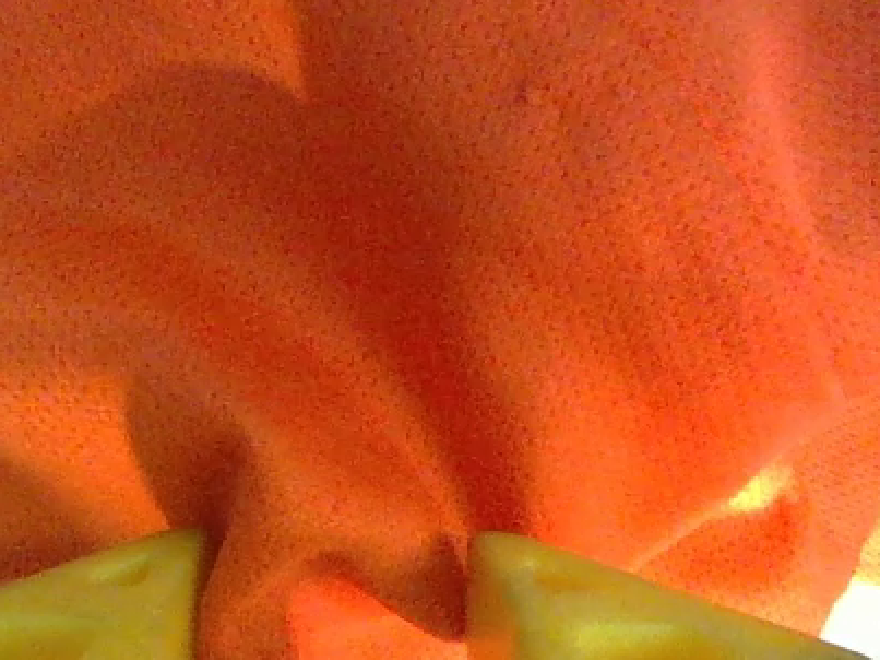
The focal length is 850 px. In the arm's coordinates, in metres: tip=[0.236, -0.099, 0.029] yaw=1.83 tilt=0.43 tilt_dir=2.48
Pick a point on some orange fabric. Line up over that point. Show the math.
Orange fabric: pixel (446, 140)
Spot straight below the gripper: (334, 570)
Offset right in the image ~ 0.015 m
Offset up in the image ~ 0.047 m
Image right, in the arm's axes = (cos(yaw), sin(yaw)) = (cos(1.83), sin(1.83)) = (-0.256, 0.967)
Image up, in the arm's axes = (-sin(yaw), cos(yaw)) = (-0.967, -0.256)
Move = offset right * image right + offset up * image up = 0.015 * (-0.256, 0.967) + 0.047 * (-0.967, -0.256) = (-0.049, 0.002) m
New position = tip + move = (0.236, -0.099) + (-0.049, 0.002) = (0.187, -0.097) m
Length of the move = sqrt((-0.049)**2 + 0.002**2) = 0.049 m
Lined up before moving (within 0.02 m)? 0.049 >= 0.02, so no
